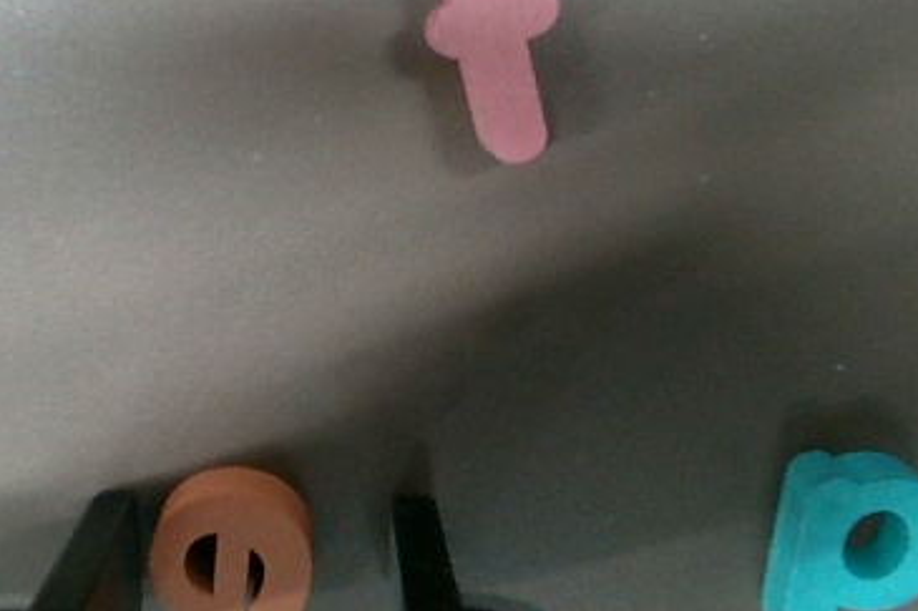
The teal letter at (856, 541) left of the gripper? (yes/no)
No
